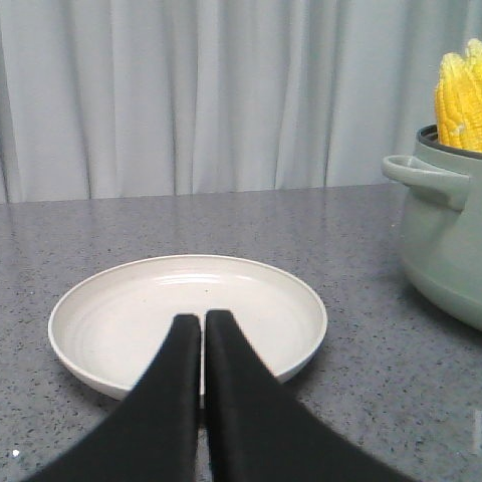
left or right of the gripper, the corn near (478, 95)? Going by the photo, right.
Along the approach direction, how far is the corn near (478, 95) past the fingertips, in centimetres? Approximately 31.1 centimetres.
